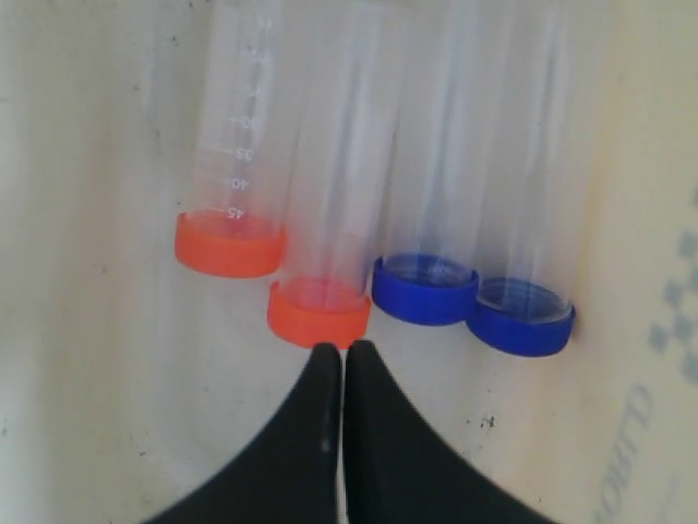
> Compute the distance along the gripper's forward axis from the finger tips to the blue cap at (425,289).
Ignoring sideways offset, the blue cap at (425,289) is ahead of the fingertips along the gripper's pointing direction by 44 mm.
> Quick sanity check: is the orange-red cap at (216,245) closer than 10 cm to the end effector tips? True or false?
true
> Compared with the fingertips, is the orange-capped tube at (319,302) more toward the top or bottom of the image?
The orange-capped tube at (319,302) is nearer the top of the image than the fingertips.
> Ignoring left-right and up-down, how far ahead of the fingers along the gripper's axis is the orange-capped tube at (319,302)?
Moving straight along its axis, the tool tip reaches the level of the orange-capped tube at (319,302) after 50 mm.
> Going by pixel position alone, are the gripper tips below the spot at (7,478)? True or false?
False.
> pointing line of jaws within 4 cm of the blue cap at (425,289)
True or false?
true
